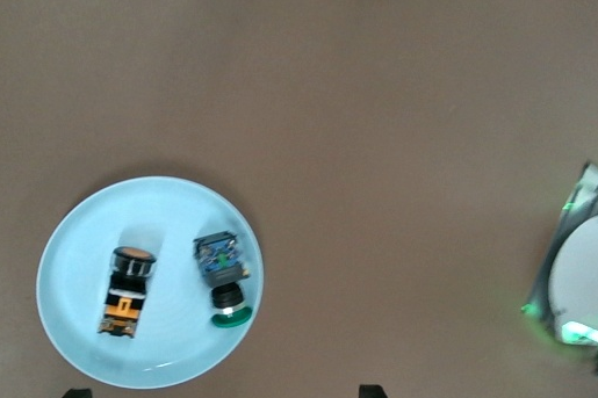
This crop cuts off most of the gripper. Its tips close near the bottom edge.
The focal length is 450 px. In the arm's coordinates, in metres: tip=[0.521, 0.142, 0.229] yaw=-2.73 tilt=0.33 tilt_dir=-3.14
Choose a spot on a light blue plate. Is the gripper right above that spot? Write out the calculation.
Light blue plate: pixel (156, 214)
Spot straight below the gripper: (162, 243)
Gap right in the image ≈ -0.004 m
Gap up in the image ≈ 0.027 m
Image right, in the arm's axes = (cos(yaw), sin(yaw)) = (cos(-2.73), sin(-2.73)) = (-0.916, -0.400)
Image up, in the arm's axes = (-sin(yaw), cos(yaw)) = (0.400, -0.916)
Move = gap right × image right + gap up × image up = -0.004 × (-0.916, -0.400) + 0.027 × (0.400, -0.916) = (0.014, -0.023) m
Target = tip + move = (0.521, 0.142) + (0.014, -0.023) = (0.535, 0.119) m
Length of the move = √(0.014² + (-0.023)²) = 0.027 m
Lined up (within 0.02 m)? 0.027 ≥ 0.02, so no
